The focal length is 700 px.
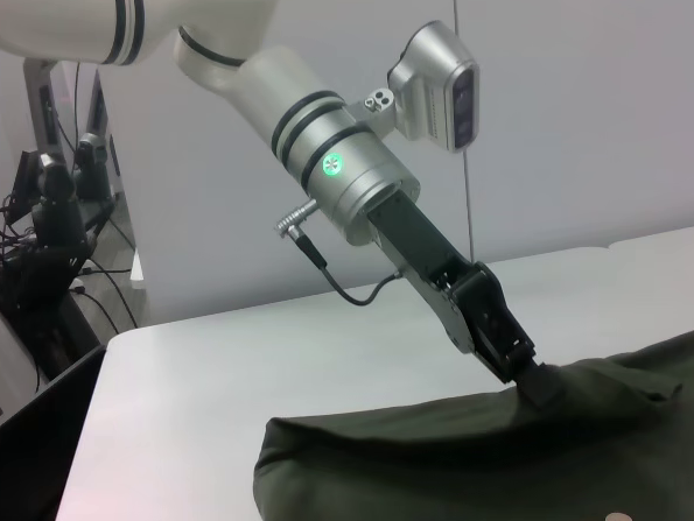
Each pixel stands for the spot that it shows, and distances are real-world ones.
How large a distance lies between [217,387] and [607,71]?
58.5cm

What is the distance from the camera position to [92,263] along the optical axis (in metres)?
1.73

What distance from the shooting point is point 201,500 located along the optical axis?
1.525 feet

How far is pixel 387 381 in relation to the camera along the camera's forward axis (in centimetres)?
59.0

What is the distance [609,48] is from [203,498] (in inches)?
26.96

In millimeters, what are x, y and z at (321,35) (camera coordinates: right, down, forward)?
(-28, -245, 775)

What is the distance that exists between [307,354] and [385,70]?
33.8cm

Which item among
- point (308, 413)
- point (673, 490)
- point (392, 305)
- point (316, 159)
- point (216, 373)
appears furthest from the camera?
point (392, 305)

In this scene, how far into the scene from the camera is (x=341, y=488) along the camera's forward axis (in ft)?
1.43

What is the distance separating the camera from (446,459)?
0.46m

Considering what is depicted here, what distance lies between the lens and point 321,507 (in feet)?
1.38

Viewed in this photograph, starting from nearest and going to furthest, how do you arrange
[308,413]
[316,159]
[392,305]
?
1. [316,159]
2. [308,413]
3. [392,305]

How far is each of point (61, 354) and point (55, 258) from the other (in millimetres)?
318

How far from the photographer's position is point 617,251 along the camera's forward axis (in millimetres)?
858

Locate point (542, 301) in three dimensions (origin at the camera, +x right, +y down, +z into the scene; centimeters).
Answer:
(19.9, 4.2, 72.2)

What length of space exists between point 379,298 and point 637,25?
44.4cm

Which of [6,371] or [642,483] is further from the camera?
[6,371]

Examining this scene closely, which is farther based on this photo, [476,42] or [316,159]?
[476,42]

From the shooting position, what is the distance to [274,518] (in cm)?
40.9

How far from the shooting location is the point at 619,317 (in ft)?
2.16

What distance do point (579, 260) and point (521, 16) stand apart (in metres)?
0.29

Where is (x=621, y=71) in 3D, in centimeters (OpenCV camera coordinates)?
(32.7, -22.5, 85.3)

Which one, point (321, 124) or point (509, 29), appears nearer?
point (321, 124)
